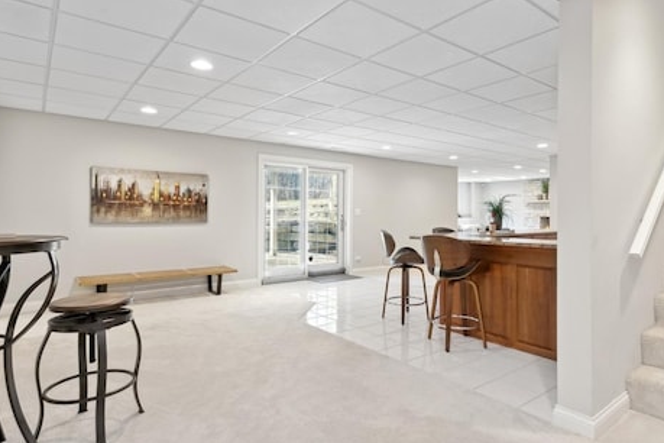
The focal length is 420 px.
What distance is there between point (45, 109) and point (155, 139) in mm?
1282

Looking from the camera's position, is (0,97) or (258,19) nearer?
(258,19)

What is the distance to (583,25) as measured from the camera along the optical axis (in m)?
2.14

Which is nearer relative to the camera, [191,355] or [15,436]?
[15,436]

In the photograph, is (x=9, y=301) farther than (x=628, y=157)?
Yes

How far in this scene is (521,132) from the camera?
19.9 feet

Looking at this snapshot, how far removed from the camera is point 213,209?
6.67 meters

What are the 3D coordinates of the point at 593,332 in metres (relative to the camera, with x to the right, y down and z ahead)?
(1.40, 0.59, 2.12)

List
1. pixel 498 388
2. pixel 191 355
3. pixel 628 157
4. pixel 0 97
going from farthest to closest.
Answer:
pixel 0 97 → pixel 191 355 → pixel 498 388 → pixel 628 157

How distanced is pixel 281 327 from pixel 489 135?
426 cm

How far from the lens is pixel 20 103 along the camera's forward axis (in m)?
4.97

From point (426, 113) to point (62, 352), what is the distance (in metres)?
4.40

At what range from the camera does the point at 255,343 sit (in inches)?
154

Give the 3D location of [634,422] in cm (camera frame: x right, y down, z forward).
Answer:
(170, 113, 224)

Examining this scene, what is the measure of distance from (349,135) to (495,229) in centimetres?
262

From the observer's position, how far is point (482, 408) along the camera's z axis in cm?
249

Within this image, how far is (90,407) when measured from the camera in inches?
107

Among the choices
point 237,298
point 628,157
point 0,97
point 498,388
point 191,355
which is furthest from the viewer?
point 237,298

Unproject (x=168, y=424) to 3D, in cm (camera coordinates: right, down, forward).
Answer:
(-91, 114, 246)

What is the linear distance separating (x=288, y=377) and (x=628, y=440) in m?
2.11

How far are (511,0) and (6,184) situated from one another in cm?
567

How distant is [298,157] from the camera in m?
7.52

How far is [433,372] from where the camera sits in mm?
3087
